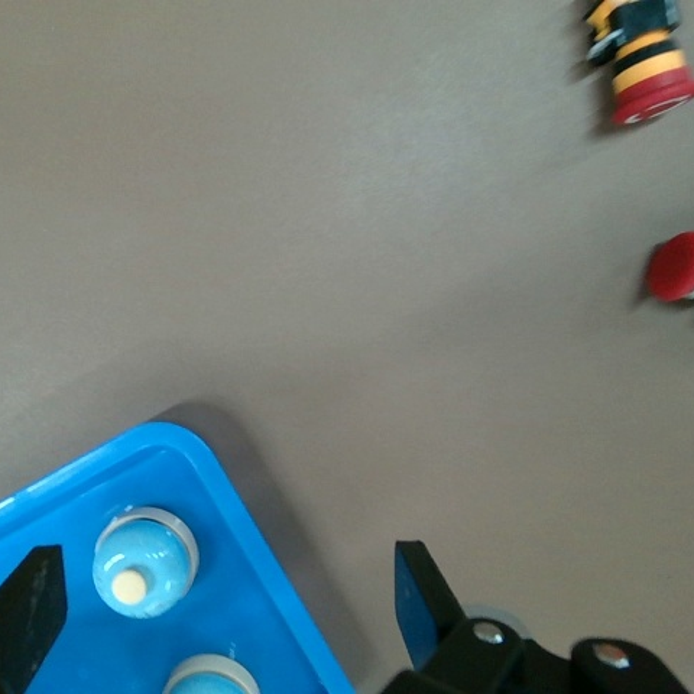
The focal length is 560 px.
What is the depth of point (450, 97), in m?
0.318
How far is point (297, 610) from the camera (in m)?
0.328
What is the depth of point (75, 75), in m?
0.332
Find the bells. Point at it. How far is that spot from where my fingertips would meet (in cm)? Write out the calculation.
Where the fingertips would meet: pixel (229, 553), depth ≈ 16.4 cm
Bells: pixel (145, 564), depth ≈ 32.3 cm
Ahead = object depth − fingertip depth = 32.3 − 16.4 = 15.9 cm
Right of the fingertips ≈ -5.9 cm
Down from the fingertips ≈ 6.5 cm
Distance = √(ahead² + right² + down²) = √(15.9² + (-5.9)² + 6.5²) = 18.2 cm
